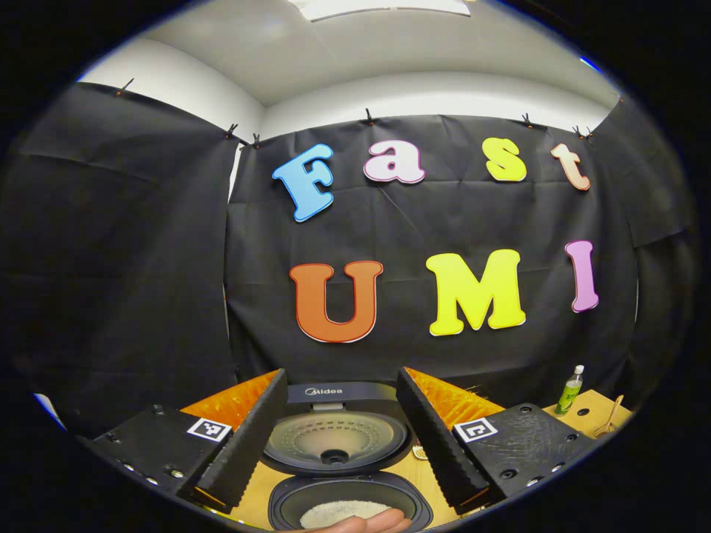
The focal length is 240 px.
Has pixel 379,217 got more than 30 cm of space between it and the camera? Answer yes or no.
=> Yes
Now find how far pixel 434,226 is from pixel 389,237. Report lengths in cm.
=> 15.5
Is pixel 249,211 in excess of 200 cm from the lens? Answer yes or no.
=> No
